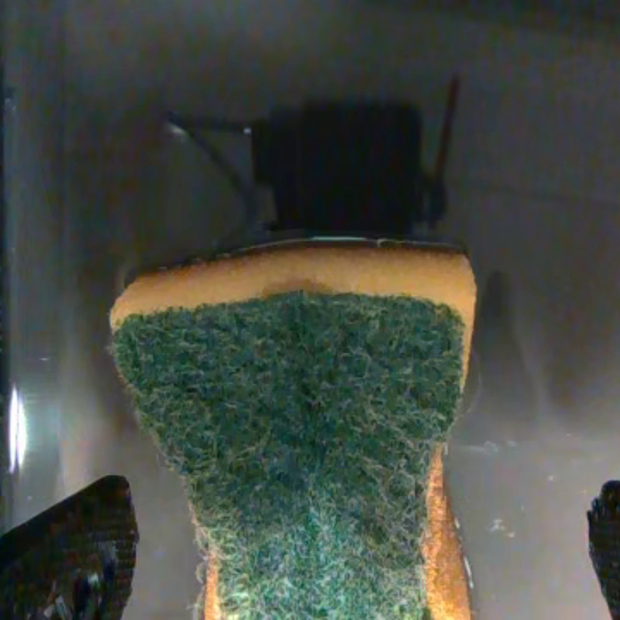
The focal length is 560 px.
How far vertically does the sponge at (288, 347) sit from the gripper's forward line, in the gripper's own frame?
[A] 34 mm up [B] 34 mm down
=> [A] 34 mm up
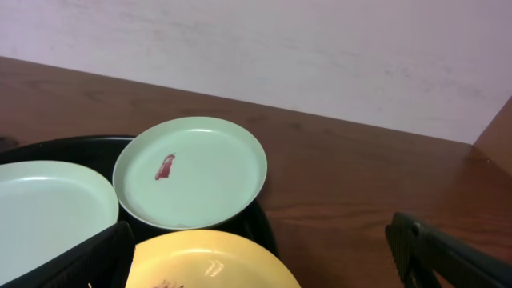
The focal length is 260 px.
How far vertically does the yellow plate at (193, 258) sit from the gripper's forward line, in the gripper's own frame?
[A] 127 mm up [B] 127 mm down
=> [B] 127 mm down
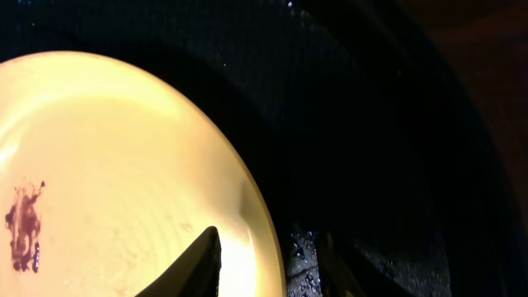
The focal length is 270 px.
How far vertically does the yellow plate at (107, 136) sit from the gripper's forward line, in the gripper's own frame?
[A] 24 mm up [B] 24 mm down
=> [A] 24 mm up
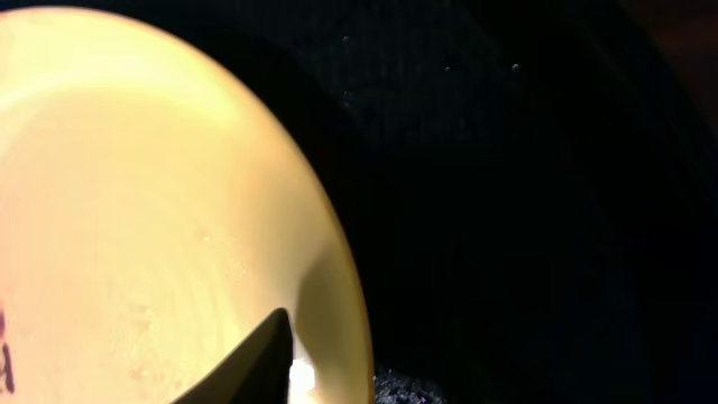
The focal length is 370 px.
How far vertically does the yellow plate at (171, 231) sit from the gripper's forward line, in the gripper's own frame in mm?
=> 14 mm up
